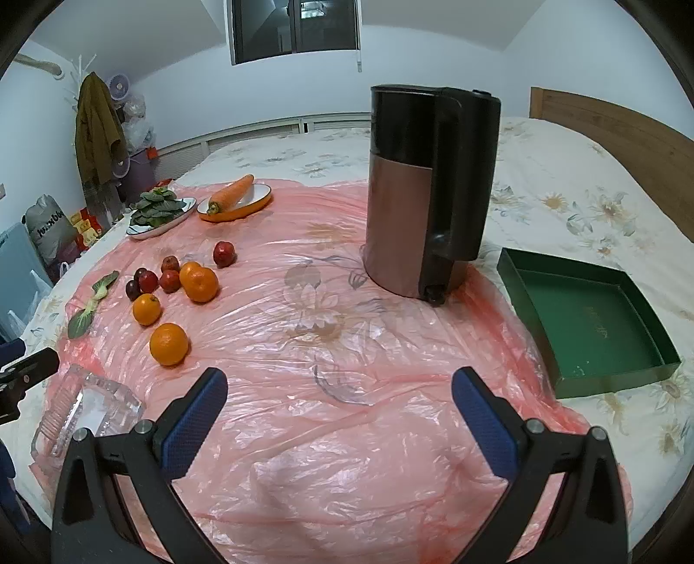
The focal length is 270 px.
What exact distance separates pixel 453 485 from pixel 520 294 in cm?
22.5

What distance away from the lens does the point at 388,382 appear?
204 mm

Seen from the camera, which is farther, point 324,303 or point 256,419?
point 324,303

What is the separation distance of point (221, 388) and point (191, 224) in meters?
0.48

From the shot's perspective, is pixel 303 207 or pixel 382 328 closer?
pixel 382 328

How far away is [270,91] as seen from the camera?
4.886ft

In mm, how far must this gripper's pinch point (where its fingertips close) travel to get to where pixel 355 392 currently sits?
83

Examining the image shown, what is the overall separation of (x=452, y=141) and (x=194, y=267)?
33.8cm

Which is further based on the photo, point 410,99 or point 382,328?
point 382,328

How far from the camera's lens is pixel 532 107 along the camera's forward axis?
1.07 m

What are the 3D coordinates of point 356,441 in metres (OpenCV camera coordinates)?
(0.011, 0.102, 0.160)

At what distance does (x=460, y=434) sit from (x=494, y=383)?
0.212 ft

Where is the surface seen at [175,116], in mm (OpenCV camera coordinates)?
(-1316, -1398, 1491)

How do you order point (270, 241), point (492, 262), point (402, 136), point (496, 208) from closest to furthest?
point (402, 136) < point (492, 262) < point (270, 241) < point (496, 208)

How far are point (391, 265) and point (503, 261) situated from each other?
0.533 ft

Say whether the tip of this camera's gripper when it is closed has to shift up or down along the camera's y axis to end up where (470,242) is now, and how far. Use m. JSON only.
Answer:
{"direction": "up", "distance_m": 0.076}

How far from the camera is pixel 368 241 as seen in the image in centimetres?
33.9

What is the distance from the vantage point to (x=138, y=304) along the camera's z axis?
26.7 centimetres

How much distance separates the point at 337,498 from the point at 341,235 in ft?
1.14

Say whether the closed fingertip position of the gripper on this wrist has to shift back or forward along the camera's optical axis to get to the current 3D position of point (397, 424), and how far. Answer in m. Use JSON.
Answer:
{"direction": "forward", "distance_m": 0.039}

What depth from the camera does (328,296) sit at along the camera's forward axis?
0.30 metres

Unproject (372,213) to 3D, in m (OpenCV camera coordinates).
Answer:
(0.039, -0.092, 0.306)

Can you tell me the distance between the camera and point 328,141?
1068 millimetres

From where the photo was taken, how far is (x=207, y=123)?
159.1 centimetres

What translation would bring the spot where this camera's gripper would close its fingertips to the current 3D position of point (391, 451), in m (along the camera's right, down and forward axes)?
(0.033, 0.070, 0.023)

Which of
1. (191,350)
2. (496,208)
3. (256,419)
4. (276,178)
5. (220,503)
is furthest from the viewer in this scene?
(276,178)

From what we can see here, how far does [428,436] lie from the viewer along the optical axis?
157 mm
